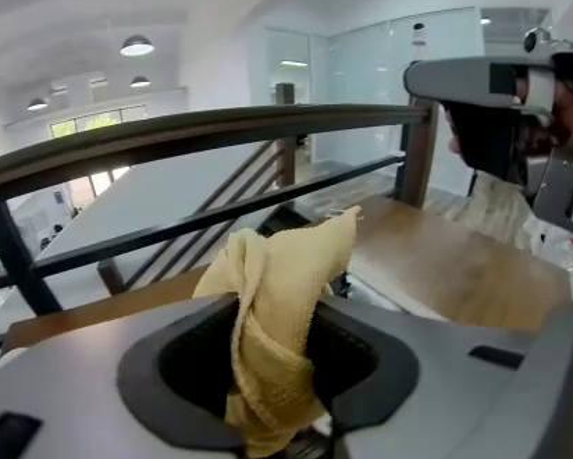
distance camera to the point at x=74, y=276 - 140 centimeters
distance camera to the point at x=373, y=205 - 62 centimeters
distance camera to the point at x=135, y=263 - 177 centimeters
